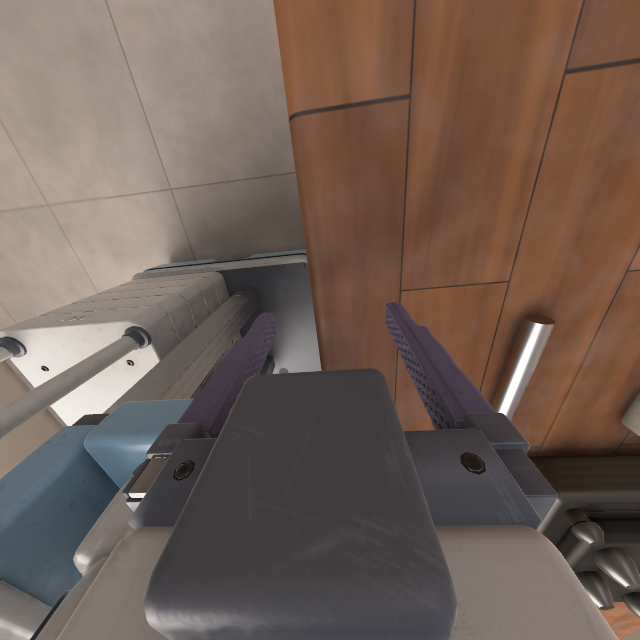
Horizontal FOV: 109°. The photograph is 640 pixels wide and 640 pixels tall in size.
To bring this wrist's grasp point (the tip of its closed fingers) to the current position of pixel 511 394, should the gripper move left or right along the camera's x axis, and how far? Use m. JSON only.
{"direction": "right", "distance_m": 0.181}

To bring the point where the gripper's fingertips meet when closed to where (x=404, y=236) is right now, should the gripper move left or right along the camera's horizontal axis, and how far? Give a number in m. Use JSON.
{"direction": "right", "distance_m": 0.060}

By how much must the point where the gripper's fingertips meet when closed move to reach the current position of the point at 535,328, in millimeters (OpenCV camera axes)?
(175, 9, 24)

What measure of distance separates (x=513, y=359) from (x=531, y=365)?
0.043 feet

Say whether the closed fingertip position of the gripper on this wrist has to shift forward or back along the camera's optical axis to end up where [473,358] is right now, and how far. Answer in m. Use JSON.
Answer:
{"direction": "forward", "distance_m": 0.060}

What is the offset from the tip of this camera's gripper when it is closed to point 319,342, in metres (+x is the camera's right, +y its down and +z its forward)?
(-0.007, 0.025, 0.066)

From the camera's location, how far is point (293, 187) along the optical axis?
2.912 feet

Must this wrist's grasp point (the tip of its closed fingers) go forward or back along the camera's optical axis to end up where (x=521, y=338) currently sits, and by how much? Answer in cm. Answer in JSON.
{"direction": "forward", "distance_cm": 3.6}

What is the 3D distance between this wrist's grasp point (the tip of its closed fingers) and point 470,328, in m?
0.142

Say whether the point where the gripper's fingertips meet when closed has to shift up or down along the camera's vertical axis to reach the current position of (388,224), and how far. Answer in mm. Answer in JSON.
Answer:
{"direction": "up", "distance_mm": 73}

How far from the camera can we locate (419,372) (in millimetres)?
102

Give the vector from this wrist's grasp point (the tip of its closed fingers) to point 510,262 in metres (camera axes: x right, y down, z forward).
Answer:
(0.149, -0.045, 0.018)

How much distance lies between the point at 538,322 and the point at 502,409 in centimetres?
10.0

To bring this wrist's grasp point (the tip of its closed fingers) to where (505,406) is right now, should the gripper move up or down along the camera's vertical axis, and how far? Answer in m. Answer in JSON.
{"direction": "down", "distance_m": 0.089}

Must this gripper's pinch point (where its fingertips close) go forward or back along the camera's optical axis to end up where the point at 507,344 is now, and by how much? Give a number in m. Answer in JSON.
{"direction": "forward", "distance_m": 0.052}

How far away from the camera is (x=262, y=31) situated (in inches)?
27.73

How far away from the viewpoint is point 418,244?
7.21 inches

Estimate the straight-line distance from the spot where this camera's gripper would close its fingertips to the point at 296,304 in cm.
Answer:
70.7

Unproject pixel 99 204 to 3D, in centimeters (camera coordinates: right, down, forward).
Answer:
(-91.2, -47.8, 94.4)
